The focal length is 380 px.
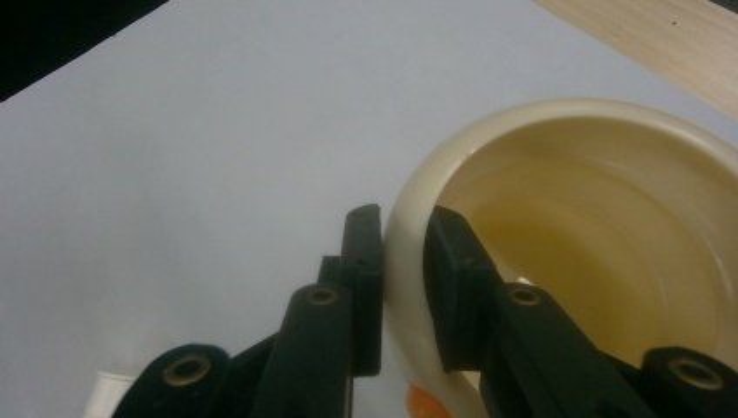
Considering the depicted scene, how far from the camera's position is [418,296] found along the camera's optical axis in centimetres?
7.8

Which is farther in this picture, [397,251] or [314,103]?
[314,103]

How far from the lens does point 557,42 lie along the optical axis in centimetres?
24.1

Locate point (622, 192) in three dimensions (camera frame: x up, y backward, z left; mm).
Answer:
(5, -100, -68)

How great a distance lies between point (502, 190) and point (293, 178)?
5.53 inches

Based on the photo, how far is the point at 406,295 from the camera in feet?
0.256

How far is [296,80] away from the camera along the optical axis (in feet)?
0.864

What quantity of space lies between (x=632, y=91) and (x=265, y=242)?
0.753 feet

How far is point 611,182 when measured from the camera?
0.326 feet

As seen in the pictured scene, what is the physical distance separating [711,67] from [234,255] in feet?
1.043

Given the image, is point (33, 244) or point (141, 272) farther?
point (33, 244)

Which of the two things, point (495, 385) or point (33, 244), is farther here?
point (33, 244)

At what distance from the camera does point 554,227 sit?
128mm

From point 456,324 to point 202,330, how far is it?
6.78 inches

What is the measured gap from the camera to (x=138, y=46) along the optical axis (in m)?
0.307

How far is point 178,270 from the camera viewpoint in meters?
0.217

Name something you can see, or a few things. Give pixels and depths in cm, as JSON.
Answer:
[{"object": "pot", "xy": [601, 216], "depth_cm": 11.2}]

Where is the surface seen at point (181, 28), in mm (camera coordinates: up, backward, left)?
(149, -307, 152)
